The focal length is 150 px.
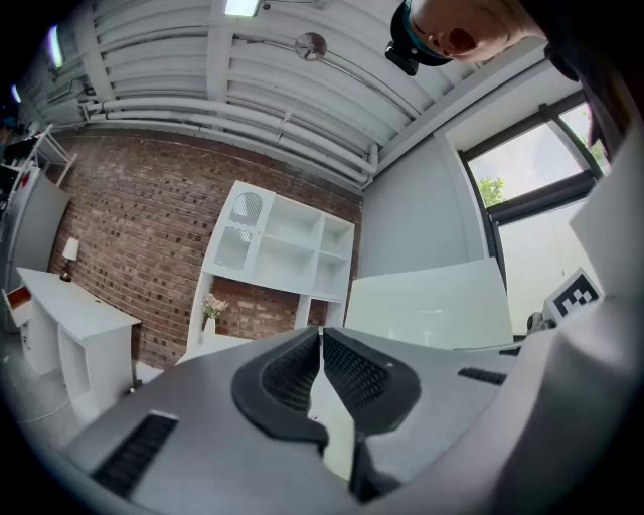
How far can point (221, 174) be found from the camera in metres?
1.204

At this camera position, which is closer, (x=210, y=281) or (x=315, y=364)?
(x=315, y=364)

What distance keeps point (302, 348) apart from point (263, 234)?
0.976 meters

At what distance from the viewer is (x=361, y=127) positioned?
134.0 cm

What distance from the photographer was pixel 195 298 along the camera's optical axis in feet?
2.337

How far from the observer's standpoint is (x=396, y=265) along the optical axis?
1231mm

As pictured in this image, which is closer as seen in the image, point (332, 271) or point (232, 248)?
point (232, 248)

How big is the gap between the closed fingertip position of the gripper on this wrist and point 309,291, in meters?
0.945

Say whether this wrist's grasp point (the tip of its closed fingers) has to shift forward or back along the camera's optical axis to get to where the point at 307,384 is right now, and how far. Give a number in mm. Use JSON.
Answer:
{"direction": "back", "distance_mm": 25}

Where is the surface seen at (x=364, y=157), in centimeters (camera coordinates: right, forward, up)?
(55.0, 170.4, 124.9)

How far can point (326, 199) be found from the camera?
5.471 feet

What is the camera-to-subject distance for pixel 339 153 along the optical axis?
128.6cm

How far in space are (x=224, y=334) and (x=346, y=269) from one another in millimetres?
1094

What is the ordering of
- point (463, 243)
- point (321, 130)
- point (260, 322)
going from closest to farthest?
point (463, 243), point (260, 322), point (321, 130)

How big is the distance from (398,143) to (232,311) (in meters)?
2.211

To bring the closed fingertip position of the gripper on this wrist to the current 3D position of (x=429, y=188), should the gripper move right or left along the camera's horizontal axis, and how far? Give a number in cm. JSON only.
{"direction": "right", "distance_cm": 91.5}

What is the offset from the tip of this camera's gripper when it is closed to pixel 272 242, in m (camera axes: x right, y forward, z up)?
(-0.369, 0.966, 0.142)

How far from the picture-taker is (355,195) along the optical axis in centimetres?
189.6

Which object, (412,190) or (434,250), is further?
(412,190)

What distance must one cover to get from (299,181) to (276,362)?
1742mm

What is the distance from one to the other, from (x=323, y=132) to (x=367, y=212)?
1099 mm

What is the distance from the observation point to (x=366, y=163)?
1.368m

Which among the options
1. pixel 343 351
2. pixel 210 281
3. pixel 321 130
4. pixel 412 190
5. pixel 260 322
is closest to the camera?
pixel 343 351

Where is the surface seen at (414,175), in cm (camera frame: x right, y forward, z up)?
(90.5, 125.3, 78.1)

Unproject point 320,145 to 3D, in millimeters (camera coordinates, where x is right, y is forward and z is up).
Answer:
(-10, 1222, 1015)

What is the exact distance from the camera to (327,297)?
3.554ft

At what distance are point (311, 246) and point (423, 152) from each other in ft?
4.798
